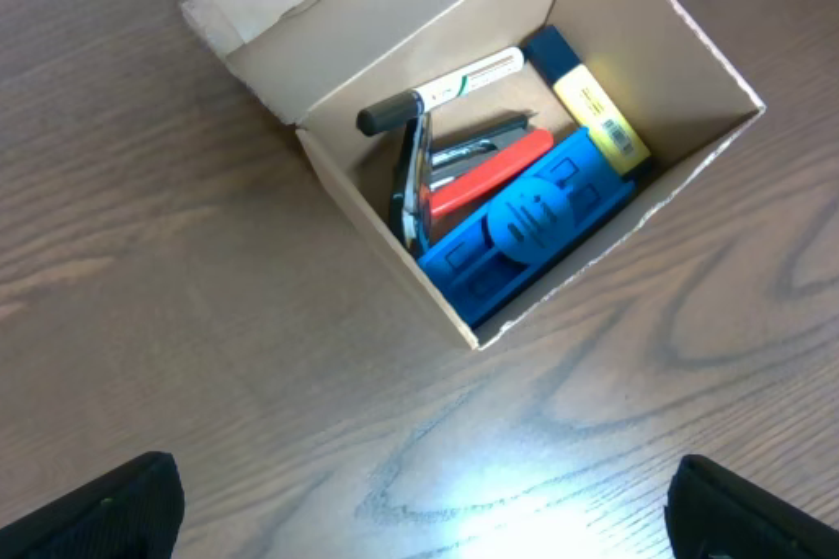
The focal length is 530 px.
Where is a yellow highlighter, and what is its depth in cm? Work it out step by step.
Pixel: (552, 56)
Edge pixels: (535, 36), (642, 171)
Apparent size = sqrt((642 - 535)^2 + (171 - 36)^2) = 172 px
Actual size: about 11.2 cm
Distance = focal length * actual size / apparent size = 530 * 11.2 / 172 = 34.5 cm
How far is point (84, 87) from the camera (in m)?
0.35
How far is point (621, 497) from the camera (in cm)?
33.8
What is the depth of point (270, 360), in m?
0.34
